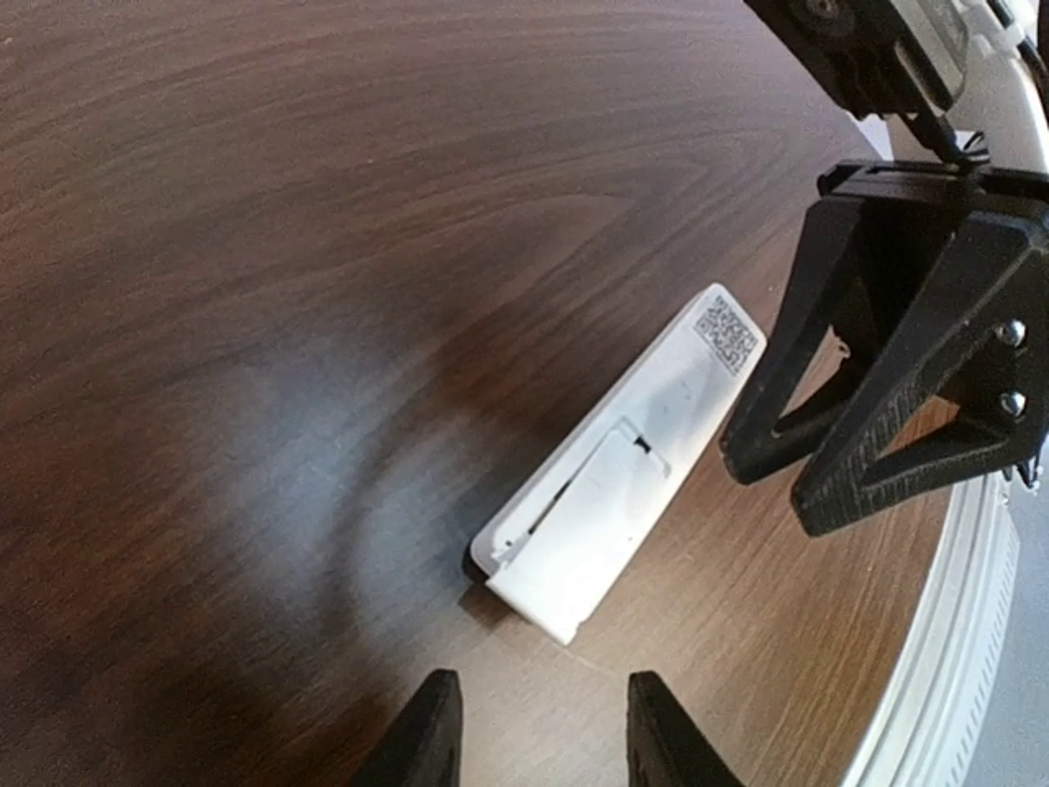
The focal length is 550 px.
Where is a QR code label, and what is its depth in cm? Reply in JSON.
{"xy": [718, 327], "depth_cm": 20.6}
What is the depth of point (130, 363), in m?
0.127
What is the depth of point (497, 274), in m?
0.194
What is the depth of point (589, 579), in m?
0.144
